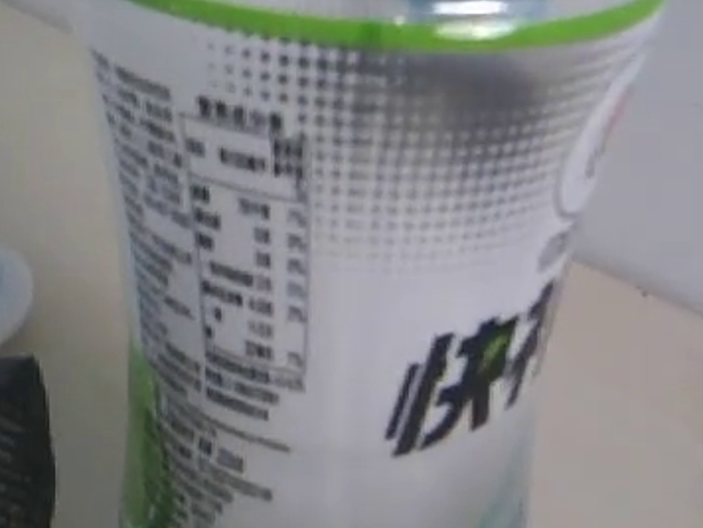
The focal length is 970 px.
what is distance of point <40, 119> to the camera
0.381 metres
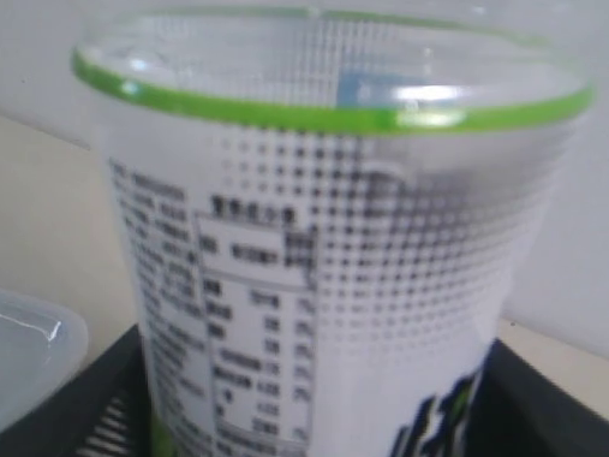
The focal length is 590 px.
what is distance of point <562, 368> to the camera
0.259 metres
